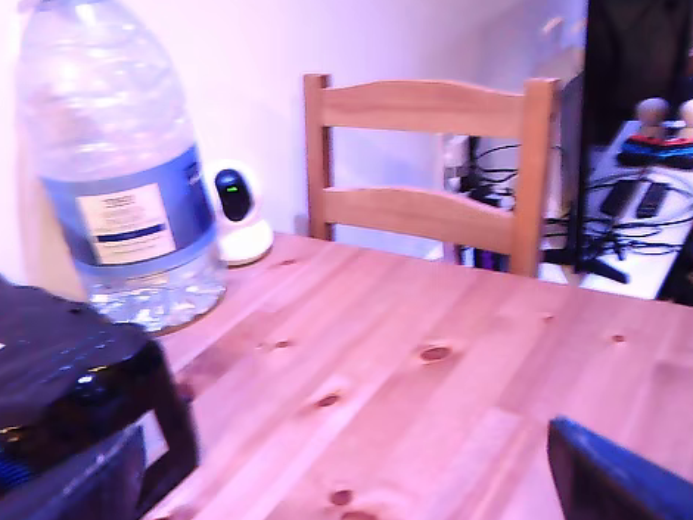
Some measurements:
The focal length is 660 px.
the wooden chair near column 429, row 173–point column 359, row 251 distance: 65 cm
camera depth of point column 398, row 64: 121 cm
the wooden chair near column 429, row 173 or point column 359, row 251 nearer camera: point column 359, row 251
